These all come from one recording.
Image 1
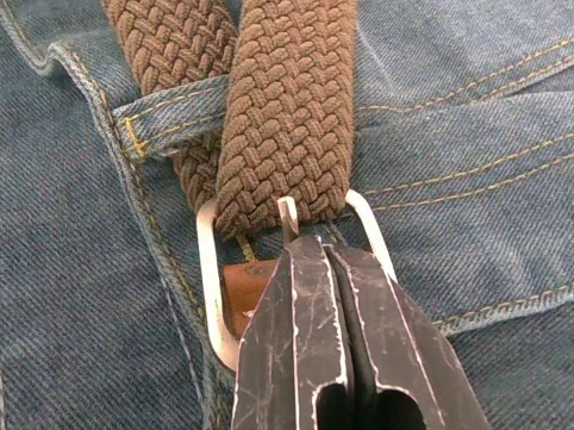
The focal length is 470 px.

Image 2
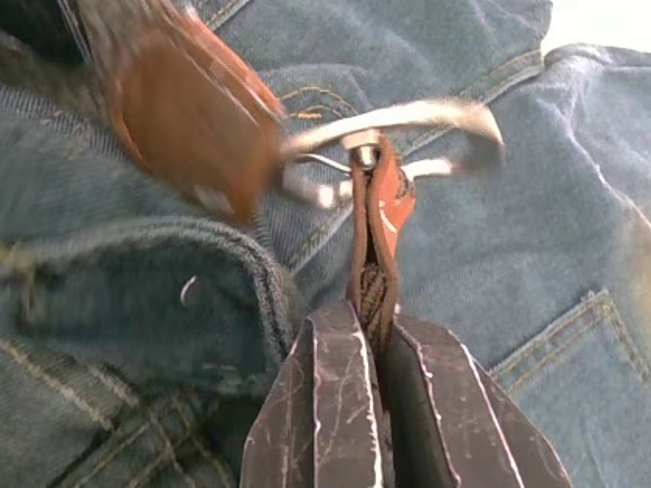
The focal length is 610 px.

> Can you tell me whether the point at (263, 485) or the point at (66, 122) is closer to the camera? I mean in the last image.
the point at (263, 485)
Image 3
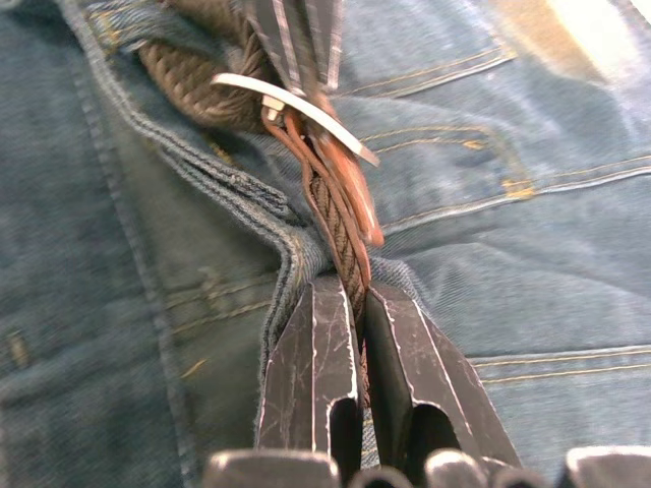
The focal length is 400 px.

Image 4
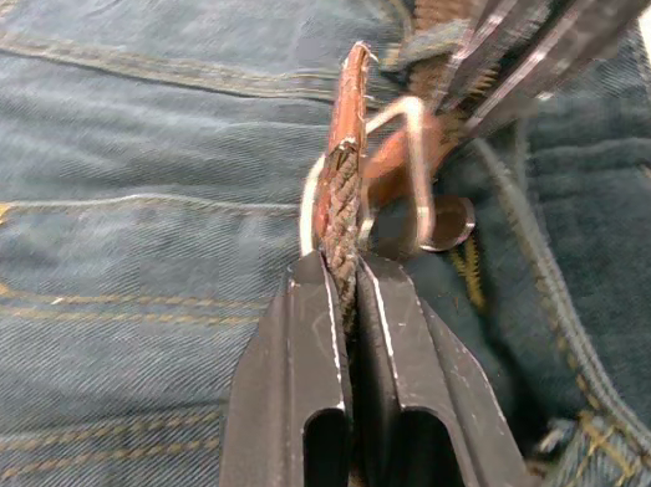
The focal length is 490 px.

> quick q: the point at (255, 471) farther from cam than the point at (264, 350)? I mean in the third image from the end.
no
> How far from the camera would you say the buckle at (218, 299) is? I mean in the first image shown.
9.4 centimeters
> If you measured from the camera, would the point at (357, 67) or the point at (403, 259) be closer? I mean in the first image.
the point at (403, 259)
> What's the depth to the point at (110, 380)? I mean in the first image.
9.8 centimeters
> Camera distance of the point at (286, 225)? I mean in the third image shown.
10.1 centimeters
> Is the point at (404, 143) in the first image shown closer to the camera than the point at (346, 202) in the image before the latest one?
no
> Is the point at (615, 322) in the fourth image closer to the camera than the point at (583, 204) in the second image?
yes
